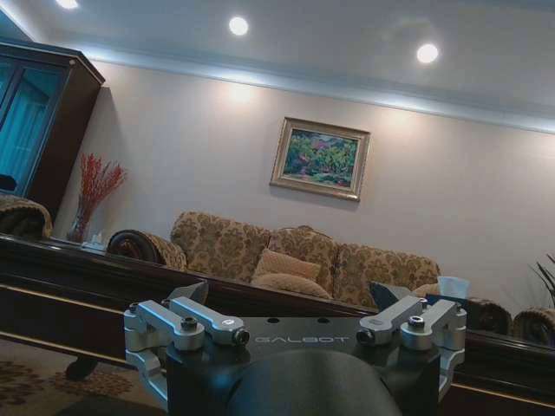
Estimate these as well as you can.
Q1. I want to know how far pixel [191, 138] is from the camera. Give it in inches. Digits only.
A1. 122.7

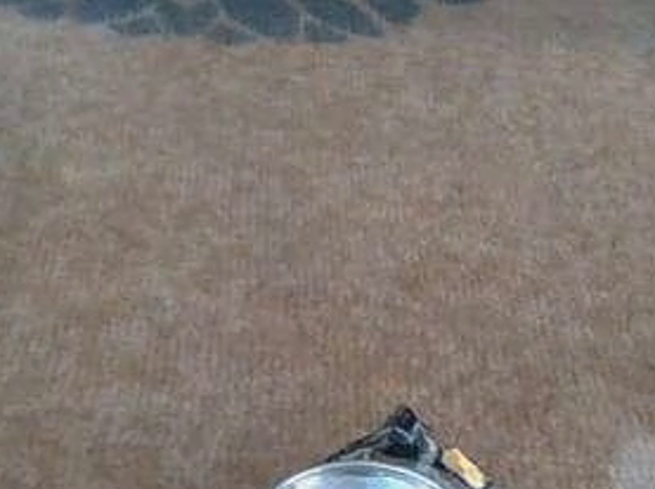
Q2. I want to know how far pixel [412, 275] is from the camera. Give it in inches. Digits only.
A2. 12.3

